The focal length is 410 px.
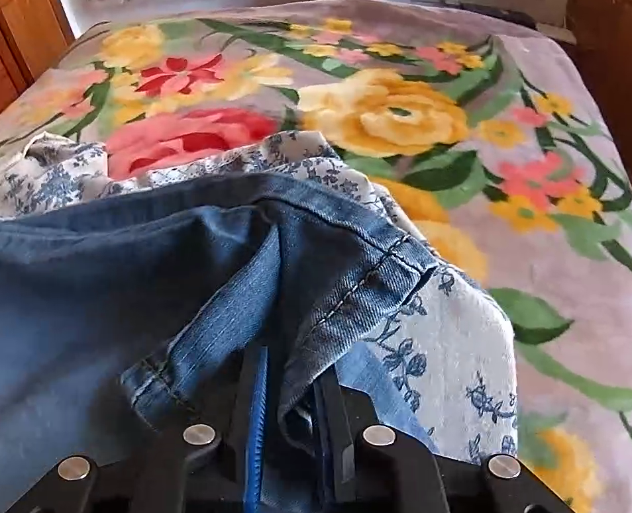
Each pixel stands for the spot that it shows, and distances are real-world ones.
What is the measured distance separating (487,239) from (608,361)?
25.7 cm

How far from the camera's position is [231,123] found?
742 mm

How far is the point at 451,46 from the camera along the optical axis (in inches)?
35.86

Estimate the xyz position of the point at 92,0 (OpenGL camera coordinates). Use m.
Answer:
(-1.061, 1.246, -1.505)

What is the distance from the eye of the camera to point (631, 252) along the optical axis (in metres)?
0.548

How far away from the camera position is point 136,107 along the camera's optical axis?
79.0cm

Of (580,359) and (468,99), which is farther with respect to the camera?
(468,99)

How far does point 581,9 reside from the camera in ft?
4.049

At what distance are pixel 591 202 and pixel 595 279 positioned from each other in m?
0.169

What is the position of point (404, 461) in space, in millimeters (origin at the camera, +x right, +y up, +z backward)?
(17, -39, -71)

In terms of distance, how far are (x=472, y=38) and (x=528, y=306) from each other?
781 millimetres

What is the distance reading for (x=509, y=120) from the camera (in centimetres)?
74.5

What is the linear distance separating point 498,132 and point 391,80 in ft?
0.842

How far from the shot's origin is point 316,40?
0.925 meters

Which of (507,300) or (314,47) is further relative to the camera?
(314,47)

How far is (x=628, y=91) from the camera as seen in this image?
105.1cm

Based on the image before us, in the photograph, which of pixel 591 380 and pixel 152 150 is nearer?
pixel 591 380
